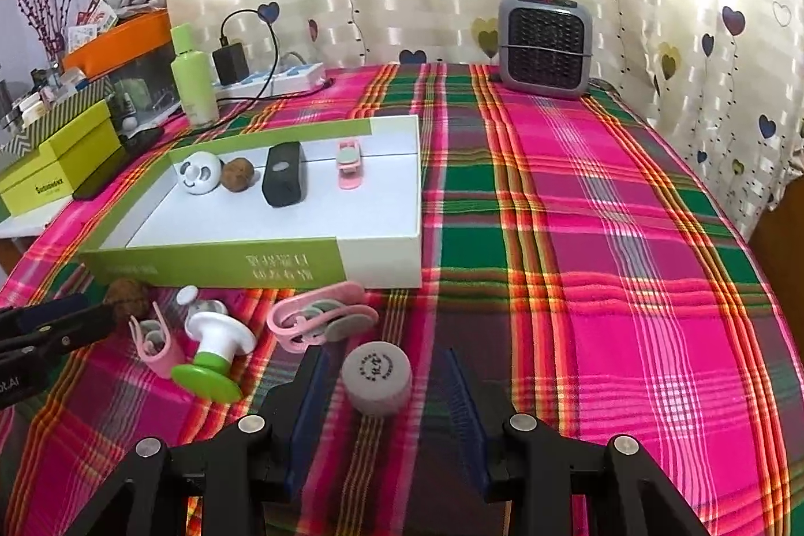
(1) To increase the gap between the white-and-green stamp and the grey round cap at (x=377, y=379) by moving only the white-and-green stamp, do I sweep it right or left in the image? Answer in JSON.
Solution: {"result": "left"}
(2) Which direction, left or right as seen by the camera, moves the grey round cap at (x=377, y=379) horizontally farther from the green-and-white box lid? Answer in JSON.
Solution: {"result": "right"}
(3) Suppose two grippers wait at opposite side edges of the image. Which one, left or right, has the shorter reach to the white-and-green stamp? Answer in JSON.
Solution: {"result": "left"}
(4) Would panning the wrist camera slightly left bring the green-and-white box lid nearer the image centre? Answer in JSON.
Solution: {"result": "yes"}
